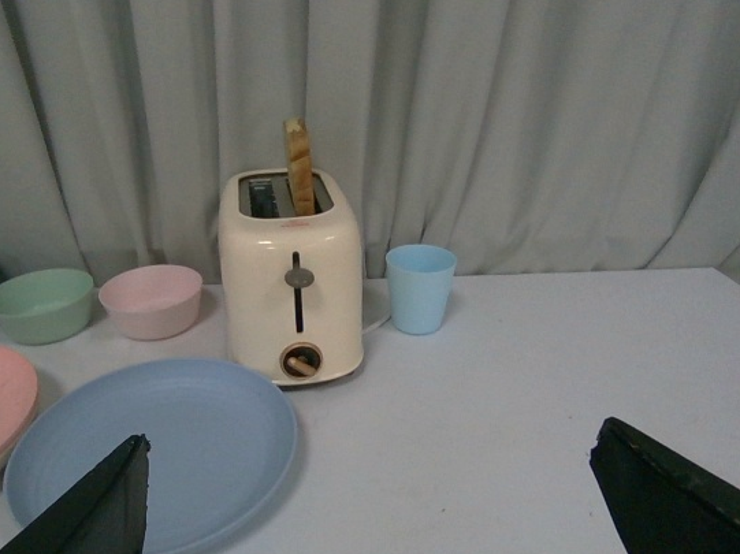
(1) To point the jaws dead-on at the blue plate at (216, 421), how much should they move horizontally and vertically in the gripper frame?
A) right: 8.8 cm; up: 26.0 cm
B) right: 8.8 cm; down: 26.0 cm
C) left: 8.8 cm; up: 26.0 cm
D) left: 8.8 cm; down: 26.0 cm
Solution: D) left: 8.8 cm; down: 26.0 cm
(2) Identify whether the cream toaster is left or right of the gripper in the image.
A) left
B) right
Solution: A) left
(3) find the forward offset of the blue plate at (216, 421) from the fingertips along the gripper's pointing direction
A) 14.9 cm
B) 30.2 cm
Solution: B) 30.2 cm
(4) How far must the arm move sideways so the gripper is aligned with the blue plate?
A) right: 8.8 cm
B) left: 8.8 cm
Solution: B) left: 8.8 cm
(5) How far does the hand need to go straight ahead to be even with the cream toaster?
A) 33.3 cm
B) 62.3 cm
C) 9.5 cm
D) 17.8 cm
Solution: A) 33.3 cm
